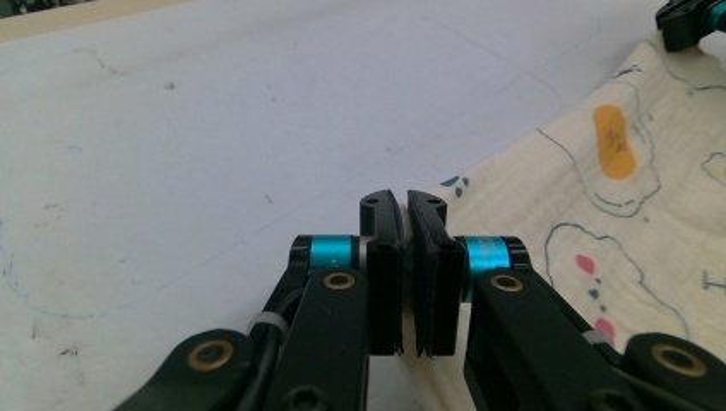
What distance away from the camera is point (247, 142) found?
18.5 cm

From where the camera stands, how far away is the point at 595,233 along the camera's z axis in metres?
0.167

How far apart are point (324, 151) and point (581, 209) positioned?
126 mm

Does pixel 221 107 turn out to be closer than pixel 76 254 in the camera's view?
No

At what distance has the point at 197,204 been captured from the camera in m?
0.159

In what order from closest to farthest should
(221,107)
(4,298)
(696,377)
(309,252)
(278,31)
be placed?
(696,377), (309,252), (4,298), (221,107), (278,31)

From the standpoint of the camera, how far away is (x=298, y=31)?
0.259 m

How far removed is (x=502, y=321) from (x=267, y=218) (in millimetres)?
116

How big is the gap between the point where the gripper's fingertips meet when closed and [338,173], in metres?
0.071

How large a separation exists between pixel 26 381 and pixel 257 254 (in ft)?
0.254

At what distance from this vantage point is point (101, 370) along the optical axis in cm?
11.6

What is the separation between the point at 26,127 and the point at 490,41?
0.942ft

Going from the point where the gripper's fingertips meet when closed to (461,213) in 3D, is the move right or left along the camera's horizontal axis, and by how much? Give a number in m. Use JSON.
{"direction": "right", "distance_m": 0.033}

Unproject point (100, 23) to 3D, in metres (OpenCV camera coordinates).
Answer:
(-0.175, -0.121, 0.245)

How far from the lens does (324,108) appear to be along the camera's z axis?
20.7 cm

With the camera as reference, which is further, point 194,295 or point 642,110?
point 642,110

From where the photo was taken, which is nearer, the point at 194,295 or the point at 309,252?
the point at 309,252

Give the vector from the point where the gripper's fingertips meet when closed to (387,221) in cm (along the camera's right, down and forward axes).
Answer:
(-0.4, -0.3, -2.2)

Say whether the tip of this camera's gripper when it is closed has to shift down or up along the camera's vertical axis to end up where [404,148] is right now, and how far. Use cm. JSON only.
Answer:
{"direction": "up", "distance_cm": 3.7}

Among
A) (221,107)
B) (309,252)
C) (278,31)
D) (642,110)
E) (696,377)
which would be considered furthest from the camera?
(278,31)

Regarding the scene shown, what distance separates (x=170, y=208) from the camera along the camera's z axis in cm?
15.7

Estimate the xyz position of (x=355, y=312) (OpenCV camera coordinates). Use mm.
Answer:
(-1, 18, 63)

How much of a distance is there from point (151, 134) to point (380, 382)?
0.524 ft

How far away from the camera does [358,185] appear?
0.173 meters

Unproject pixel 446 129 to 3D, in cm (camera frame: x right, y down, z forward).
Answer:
(4.6, -4.2, 20.5)

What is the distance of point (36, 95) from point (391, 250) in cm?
22.3

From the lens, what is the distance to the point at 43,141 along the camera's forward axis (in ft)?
0.572
